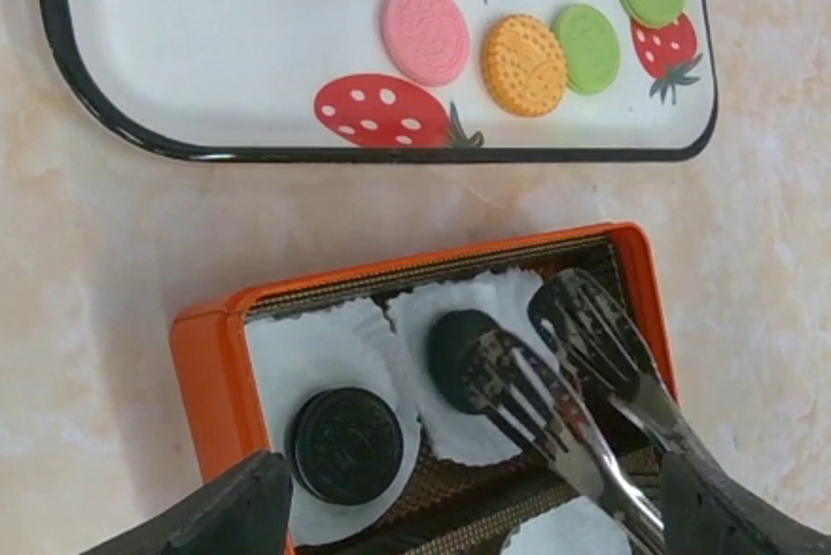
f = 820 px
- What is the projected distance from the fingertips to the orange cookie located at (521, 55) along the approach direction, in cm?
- 28.2 cm
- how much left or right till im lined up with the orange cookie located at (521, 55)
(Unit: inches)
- right 0.9 in
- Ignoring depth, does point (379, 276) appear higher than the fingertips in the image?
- yes
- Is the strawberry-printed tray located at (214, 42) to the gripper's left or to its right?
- left
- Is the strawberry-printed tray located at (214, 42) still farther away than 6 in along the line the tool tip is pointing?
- yes
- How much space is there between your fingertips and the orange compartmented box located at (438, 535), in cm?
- 17.6 cm
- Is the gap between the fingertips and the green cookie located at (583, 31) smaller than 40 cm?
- yes
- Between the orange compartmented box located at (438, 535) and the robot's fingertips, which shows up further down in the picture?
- the orange compartmented box located at (438, 535)
